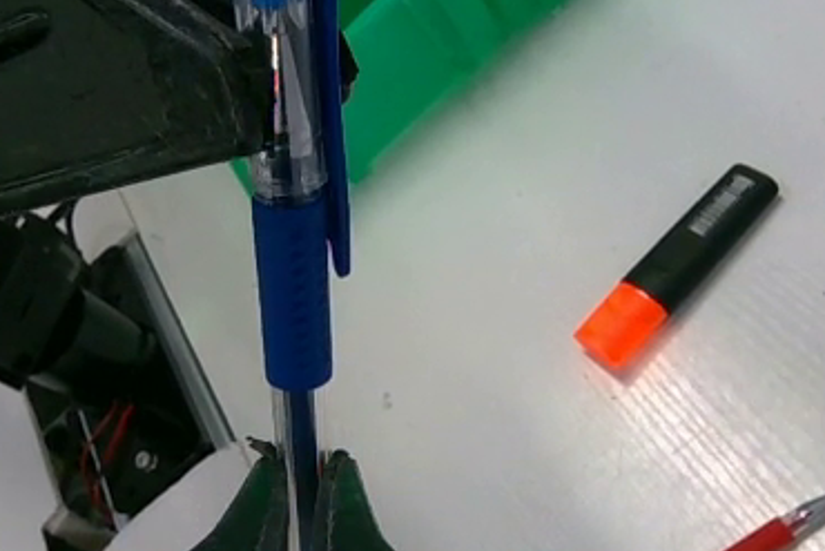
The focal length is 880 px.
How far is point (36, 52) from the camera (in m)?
0.127
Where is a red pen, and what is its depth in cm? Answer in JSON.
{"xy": [756, 549], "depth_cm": 31.7}
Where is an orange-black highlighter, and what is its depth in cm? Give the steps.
Position in the image: (627, 320)
Edge pixels: (593, 357), (761, 172)
Apparent span = sqrt((761 - 593)^2 + (357 - 172)^2) = 250 px
Actual span: about 10.6 cm
Distance = focal length * actual span / apparent span = 880 * 10.6 / 250 = 37.3 cm
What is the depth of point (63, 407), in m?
0.577
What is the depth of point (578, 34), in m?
0.473
